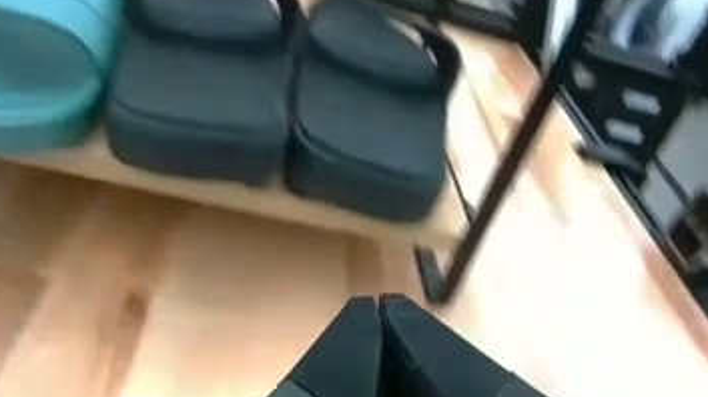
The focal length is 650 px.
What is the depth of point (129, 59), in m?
0.294
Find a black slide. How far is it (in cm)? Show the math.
Location: (199, 101)
Opposite edges: (121, 59), (290, 87)
Size in the image = √((290 − 121)² + (87 − 59)²) = 171 px
Real size ≈ 7.7 cm
Depth = focal length × real size ÷ size in the image = 650 × 7.7 ÷ 171 = 29.3 cm
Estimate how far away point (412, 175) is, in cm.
28.0
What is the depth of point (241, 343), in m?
0.276
